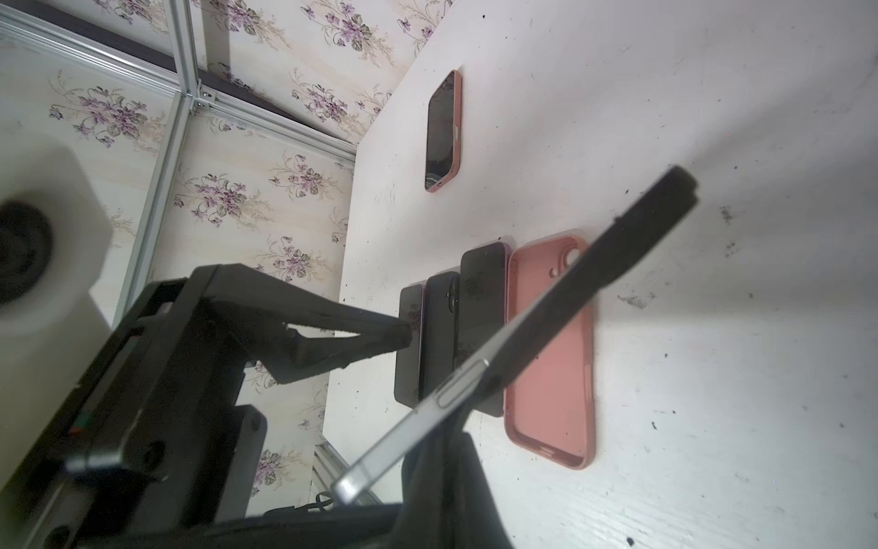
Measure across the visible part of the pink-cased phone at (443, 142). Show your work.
Actual span ≈ 15.5 cm
Endpoints: (442, 186), (446, 76)
Apparent span = √((446 - 442)² + (186 - 76)²) = 110 px
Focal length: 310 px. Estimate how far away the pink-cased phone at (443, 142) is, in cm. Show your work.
Depth = focal length · actual span / apparent span = 310 · 15.5 / 110 = 43.7 cm
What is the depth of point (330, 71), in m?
0.687
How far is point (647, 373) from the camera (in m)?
0.181
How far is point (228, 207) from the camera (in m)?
0.734
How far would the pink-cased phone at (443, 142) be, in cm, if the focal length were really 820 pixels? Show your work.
Depth = focal length · actual span / apparent span = 820 · 15.5 / 110 = 115.5 cm
